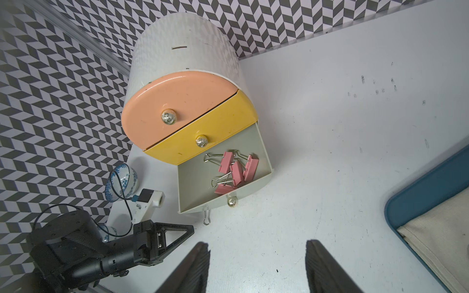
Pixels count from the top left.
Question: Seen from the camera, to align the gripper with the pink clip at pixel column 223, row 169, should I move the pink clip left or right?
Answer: right

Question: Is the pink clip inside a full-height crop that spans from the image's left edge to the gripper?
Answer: yes

